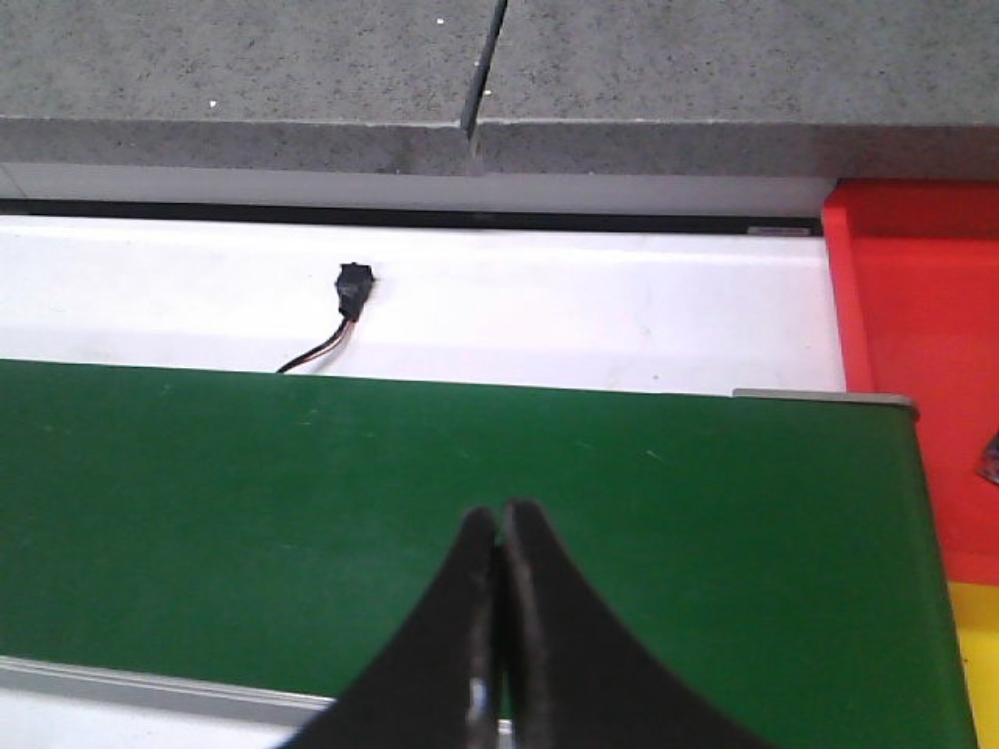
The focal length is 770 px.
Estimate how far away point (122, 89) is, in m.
0.518
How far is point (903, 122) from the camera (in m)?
0.417
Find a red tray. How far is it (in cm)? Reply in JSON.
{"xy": [913, 245], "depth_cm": 48.4}
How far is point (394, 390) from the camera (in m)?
0.377
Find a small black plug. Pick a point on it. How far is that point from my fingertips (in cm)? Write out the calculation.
Where the fingertips would meet: at (513, 567), depth ≈ 11.7 cm
Small black plug: at (355, 280), depth ≈ 50.5 cm
Ahead = object depth - fingertip depth = 50.5 - 11.7 = 38.8 cm
Right of the fingertips ≈ -9.4 cm
Down from the fingertips ≈ -8.2 cm
Distance = sqrt(ahead^2 + right^2 + down^2) = sqrt(38.8^2 + (-9.4)^2 + (-8.2)^2) = 40.8 cm
